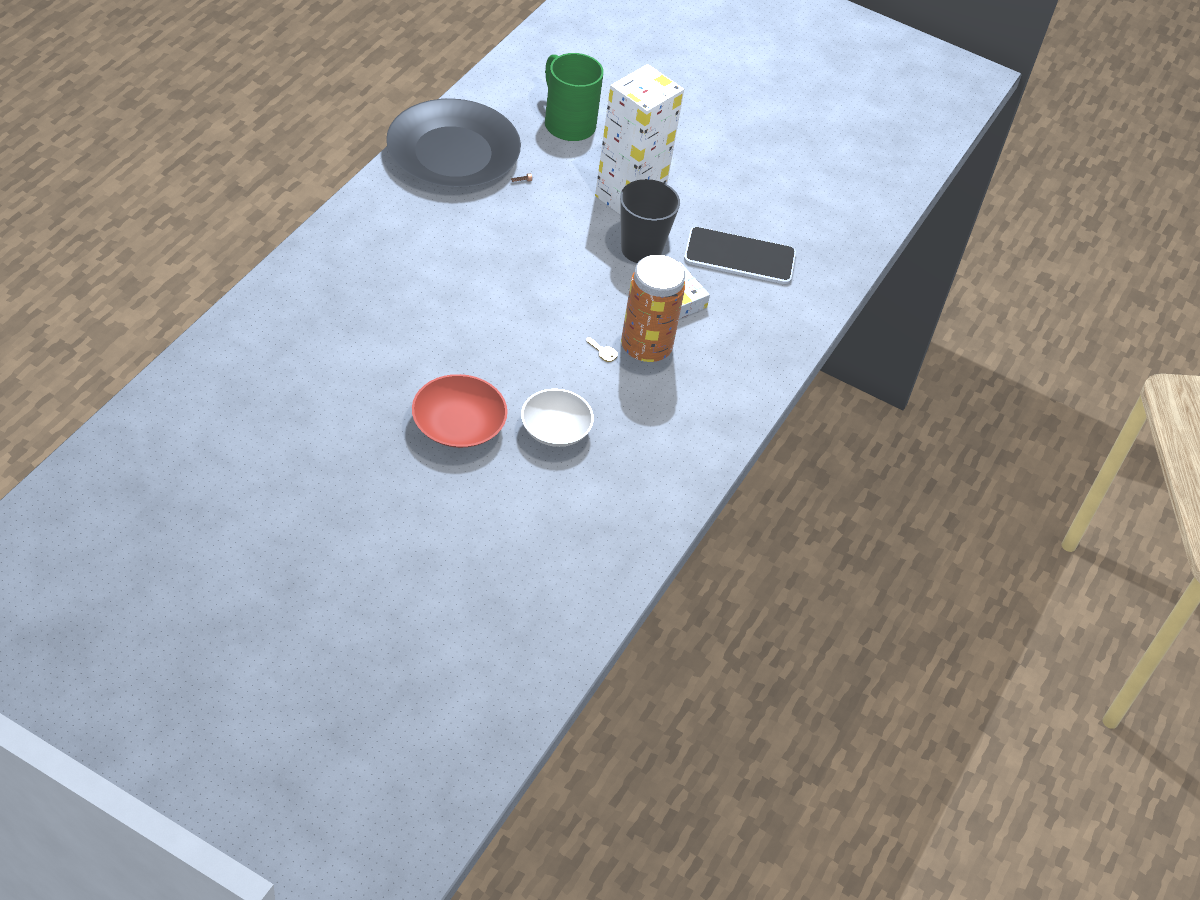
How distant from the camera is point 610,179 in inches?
94.19

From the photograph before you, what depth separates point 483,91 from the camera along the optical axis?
2563 millimetres

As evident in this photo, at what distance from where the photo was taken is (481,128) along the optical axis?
98.25 inches

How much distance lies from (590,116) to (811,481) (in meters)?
1.010

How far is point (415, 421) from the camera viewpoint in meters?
2.100

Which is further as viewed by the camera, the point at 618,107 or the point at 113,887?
the point at 618,107

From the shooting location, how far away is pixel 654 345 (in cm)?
221.0

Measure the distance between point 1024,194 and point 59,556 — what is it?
2.560 metres

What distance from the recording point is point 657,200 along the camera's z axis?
92.48 inches

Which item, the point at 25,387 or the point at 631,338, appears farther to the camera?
the point at 25,387

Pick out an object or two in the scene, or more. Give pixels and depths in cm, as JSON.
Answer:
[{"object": "key", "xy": [604, 351], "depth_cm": 224.1}, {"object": "box", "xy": [638, 132], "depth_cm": 229.5}]

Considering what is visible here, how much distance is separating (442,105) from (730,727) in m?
1.136

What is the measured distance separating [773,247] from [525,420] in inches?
19.64

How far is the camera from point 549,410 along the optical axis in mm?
2162

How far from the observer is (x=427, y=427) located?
2.117 m

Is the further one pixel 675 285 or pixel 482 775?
pixel 675 285

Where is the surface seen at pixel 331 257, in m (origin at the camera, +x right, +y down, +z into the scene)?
(-0.365, -0.262, 2.303)

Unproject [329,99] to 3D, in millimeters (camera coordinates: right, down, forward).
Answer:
(-605, -784, 3786)
